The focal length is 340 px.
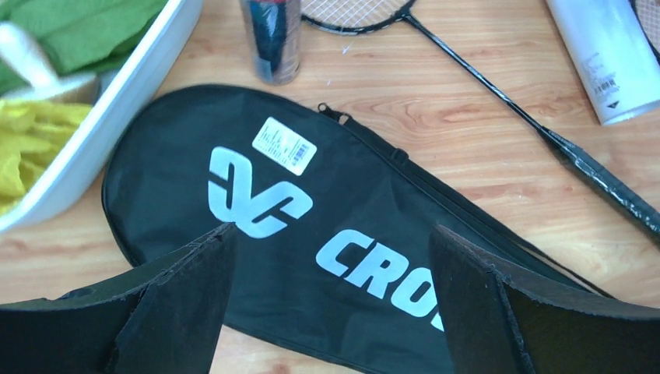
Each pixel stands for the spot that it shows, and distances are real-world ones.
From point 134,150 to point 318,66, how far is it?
21.3cm

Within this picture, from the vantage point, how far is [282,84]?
0.373 m

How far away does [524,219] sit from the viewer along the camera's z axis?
373 mm

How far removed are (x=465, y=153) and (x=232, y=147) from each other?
0.256 metres

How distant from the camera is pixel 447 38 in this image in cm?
41.4

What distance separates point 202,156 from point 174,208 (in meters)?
0.057

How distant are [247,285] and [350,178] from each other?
14.5 centimetres

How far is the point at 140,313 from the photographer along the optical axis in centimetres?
7.3

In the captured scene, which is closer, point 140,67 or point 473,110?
point 140,67

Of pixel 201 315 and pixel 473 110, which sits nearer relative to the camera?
pixel 201 315

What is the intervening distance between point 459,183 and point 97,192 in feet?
1.233

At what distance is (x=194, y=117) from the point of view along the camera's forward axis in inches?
13.27

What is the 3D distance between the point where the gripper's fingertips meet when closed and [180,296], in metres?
0.071

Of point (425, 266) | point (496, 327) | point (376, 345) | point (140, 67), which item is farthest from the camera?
point (425, 266)

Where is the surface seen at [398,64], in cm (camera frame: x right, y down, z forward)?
(7.3, -15.0, 39.9)

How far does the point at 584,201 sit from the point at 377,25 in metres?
0.319

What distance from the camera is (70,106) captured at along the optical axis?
27.5 cm

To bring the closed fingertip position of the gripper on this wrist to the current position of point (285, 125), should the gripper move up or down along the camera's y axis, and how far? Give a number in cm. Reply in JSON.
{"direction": "up", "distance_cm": 8.4}

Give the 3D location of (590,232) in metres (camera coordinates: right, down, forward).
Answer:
(0.289, 0.048, 0.378)

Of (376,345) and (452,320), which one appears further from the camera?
(376,345)

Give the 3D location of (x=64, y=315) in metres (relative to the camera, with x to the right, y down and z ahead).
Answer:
(-0.043, 0.020, 0.053)

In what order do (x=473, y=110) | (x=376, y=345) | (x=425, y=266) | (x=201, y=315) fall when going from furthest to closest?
(x=473, y=110) > (x=425, y=266) > (x=376, y=345) > (x=201, y=315)

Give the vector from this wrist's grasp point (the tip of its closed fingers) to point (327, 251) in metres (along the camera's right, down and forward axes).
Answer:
(-0.008, 0.044, 0.188)

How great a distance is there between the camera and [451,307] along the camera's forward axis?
0.390ft

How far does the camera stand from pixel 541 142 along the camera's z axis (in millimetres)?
397

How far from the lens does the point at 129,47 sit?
32.2 cm

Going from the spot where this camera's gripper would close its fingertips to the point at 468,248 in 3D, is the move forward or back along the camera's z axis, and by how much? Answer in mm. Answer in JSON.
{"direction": "back", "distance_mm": 37}
